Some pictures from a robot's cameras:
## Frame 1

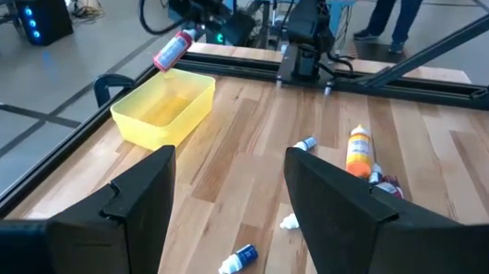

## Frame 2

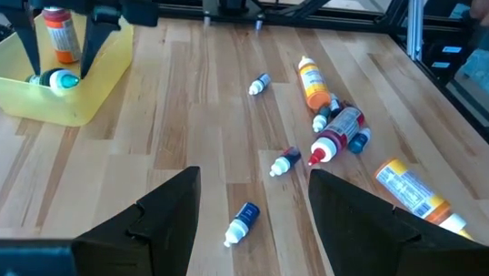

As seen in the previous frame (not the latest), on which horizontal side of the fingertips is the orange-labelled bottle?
right
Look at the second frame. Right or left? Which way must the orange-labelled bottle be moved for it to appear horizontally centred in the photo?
right
